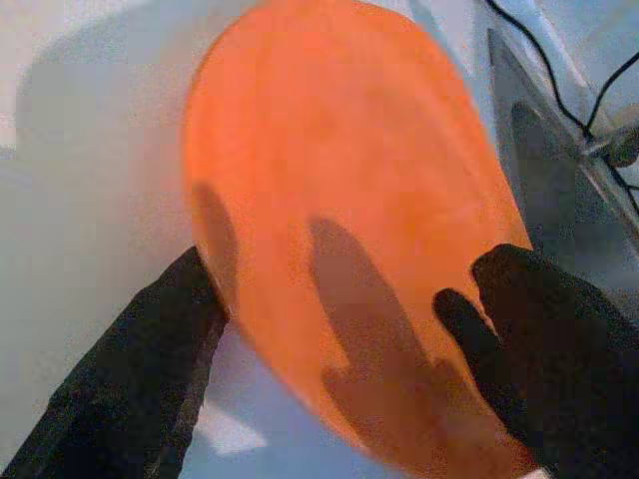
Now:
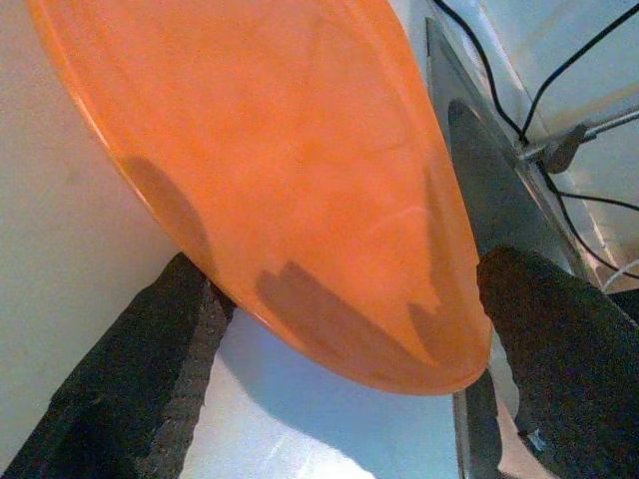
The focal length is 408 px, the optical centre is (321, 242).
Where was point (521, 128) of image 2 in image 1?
[585, 124]
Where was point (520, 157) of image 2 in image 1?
[585, 152]
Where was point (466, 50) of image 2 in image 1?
[527, 53]
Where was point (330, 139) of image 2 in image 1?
[420, 147]
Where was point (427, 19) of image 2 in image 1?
[489, 30]
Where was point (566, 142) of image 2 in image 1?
[632, 136]
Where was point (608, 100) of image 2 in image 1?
out of view
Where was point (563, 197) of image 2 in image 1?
[632, 190]
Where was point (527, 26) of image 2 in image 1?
[590, 25]
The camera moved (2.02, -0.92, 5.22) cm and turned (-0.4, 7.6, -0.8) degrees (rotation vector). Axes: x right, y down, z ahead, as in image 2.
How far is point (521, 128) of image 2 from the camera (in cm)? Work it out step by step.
Same point in image 1: (585, 124)
Lens distortion: small
Without the rotation = (585, 124) rotated by (0.4, -7.6, 0.8) degrees = (516, 133)
Disparity in x = 516 - 521 = -5 px, too small to triangulate
Depth ≈ 55.0 cm
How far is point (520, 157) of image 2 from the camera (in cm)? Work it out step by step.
Same point in image 1: (585, 152)
Lens distortion: small
Without the rotation = (585, 152) rotated by (0.4, -7.6, 0.8) degrees = (515, 159)
Disparity in x = 515 - 520 = -5 px, too small to triangulate
Depth ≈ 52.1 cm
